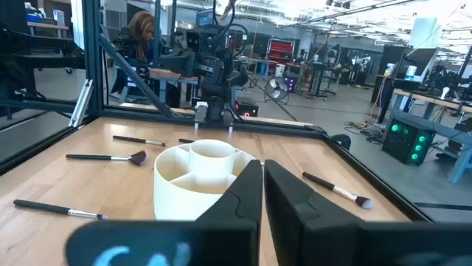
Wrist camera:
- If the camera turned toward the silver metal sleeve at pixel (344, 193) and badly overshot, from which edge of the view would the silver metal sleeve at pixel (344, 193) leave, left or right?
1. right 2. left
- 2.
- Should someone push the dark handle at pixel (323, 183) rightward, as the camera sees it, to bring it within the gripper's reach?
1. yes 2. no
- 2.
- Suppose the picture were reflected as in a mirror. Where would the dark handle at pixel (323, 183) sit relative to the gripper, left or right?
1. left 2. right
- 1.
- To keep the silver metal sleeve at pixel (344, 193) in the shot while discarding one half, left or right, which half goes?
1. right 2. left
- 2.
